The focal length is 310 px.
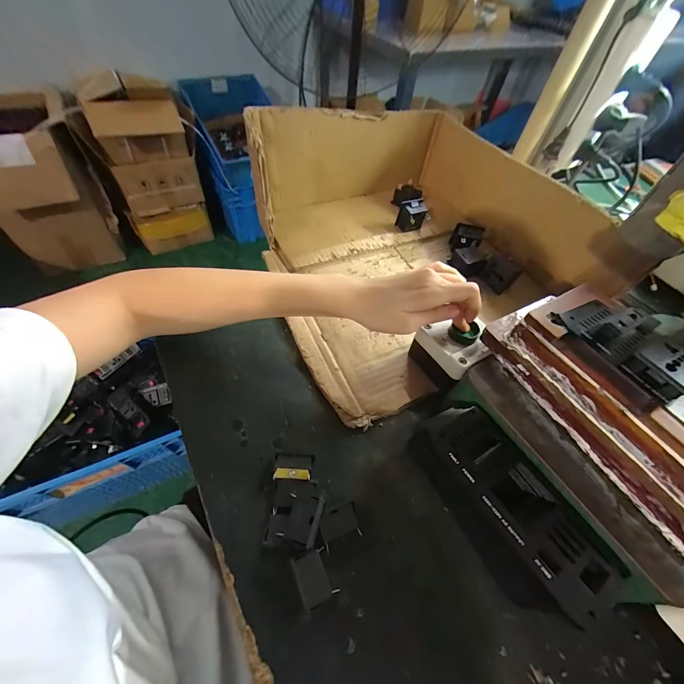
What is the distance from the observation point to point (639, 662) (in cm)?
22.1

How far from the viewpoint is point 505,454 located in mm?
248

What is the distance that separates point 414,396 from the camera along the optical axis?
330mm

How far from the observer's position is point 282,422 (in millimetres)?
298

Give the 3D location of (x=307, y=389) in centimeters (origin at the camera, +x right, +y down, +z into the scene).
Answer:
(-3.7, 5.0, 32.5)

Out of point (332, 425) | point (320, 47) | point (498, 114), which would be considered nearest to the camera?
point (332, 425)

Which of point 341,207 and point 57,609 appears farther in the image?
point 341,207

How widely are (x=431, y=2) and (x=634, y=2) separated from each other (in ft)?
4.334

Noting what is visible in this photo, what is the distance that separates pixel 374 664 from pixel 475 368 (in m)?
0.234

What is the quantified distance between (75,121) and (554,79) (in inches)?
46.94

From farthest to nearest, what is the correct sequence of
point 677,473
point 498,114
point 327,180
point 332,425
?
point 498,114, point 327,180, point 332,425, point 677,473

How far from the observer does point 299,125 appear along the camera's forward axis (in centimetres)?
40.9

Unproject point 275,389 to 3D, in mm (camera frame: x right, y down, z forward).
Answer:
(-69, 50, 316)

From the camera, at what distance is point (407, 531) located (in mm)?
258

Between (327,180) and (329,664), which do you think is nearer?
(329,664)

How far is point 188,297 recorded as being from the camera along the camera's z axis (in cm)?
27.8

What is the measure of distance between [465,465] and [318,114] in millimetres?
465

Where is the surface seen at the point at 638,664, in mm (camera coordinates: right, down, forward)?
(214, 232, 220)

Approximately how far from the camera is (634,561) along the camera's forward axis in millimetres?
204

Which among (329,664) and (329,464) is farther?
(329,464)

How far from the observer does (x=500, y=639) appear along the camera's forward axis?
22.3 cm

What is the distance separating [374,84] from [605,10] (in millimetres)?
926

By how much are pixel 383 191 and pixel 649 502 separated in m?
0.564
